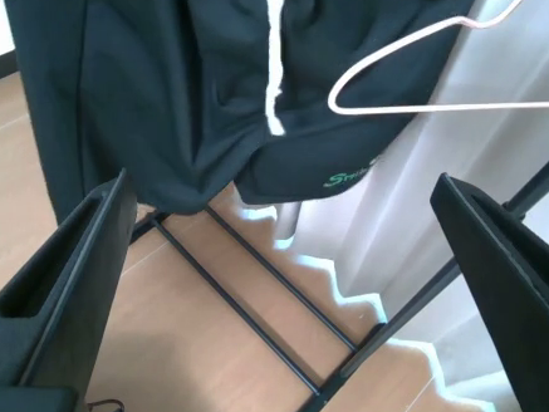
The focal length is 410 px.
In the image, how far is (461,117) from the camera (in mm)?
662

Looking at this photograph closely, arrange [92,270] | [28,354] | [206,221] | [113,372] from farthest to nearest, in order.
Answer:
[206,221] > [113,372] > [92,270] > [28,354]

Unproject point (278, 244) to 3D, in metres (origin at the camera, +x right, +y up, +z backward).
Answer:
(0.008, -0.129, -1.386)

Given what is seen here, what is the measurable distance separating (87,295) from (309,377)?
1.15 m

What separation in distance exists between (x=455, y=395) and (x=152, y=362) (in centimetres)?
86.2

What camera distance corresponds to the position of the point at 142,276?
1.27 m

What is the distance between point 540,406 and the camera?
0.10 meters

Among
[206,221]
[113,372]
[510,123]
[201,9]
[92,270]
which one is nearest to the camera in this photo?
[92,270]

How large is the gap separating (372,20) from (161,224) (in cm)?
108.0

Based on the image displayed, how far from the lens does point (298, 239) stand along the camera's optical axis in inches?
49.78

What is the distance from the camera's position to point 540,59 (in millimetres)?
553

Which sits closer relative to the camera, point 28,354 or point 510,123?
point 28,354

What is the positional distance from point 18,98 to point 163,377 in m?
1.29

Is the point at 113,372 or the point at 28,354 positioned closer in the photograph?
the point at 28,354

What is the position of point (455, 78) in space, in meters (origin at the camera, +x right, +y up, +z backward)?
(0.265, 0.188, -0.611)

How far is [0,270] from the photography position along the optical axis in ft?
3.93

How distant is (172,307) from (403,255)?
0.69 metres

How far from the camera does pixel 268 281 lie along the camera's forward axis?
1312 mm

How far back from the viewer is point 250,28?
44.1cm

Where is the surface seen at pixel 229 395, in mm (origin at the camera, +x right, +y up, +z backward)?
(-127, -521, -1110)

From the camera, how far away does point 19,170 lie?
4.667 ft

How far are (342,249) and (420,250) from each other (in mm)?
279
